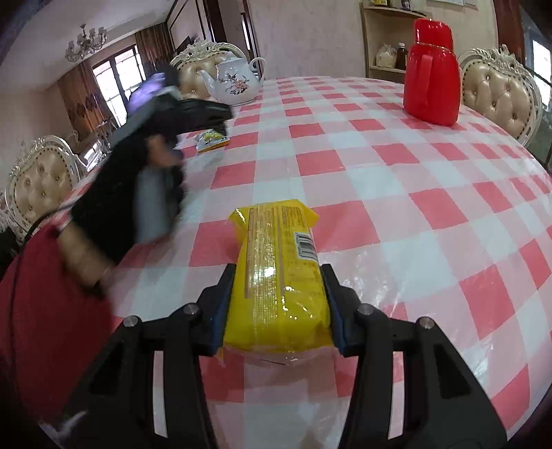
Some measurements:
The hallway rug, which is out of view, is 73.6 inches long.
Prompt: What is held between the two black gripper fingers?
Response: A shiny yellow packet is held between the gripper fingers.

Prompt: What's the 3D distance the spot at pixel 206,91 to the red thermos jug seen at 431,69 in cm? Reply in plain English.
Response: Around 114.3 cm.

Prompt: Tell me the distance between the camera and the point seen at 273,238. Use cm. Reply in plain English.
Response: Approximately 11.9 cm.

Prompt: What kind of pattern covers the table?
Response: The table is covered with a red and white checked cloth.

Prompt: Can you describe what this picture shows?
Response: A black gripper holds a yellow packet over a long table with a checked cloth, with a red jug, a teapot and ornate chairs further back and a blurred person holding a device on the left.

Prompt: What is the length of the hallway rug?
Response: The hallway rug is 73.6 inches long.

